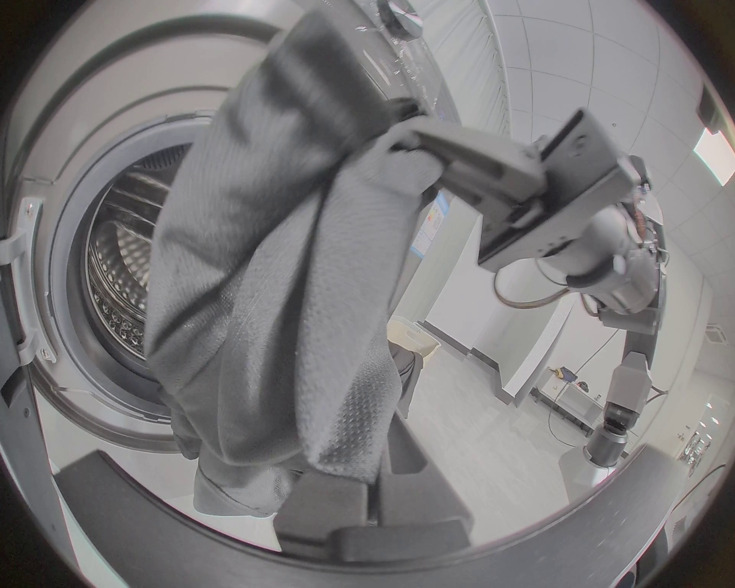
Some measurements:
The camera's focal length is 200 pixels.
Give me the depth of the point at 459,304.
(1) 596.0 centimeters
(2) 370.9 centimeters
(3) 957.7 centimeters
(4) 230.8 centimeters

4

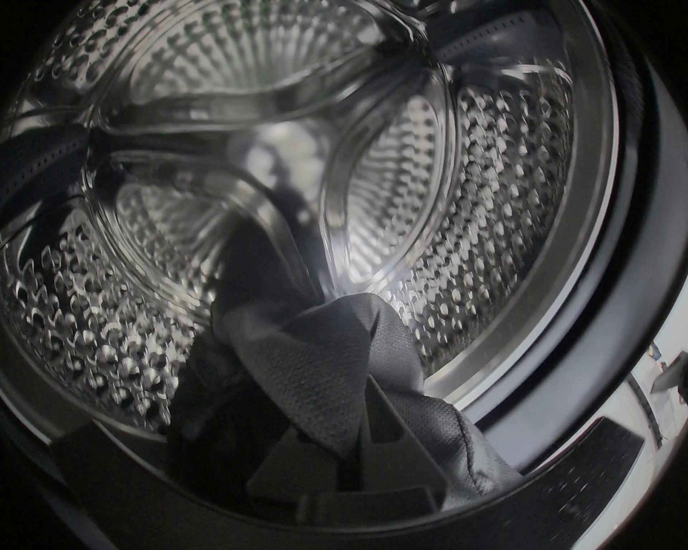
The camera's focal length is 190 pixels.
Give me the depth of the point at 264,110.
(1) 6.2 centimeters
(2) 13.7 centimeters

2

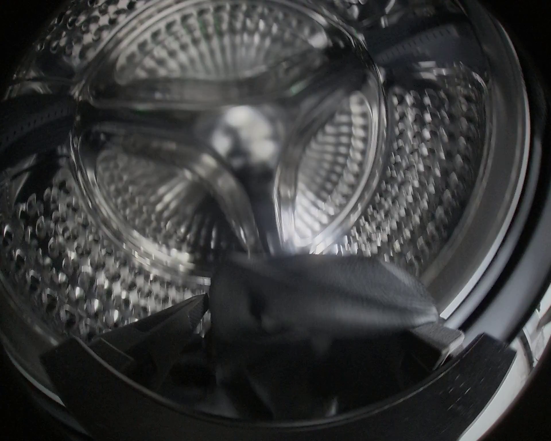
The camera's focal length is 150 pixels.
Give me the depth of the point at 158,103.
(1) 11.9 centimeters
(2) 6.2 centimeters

1

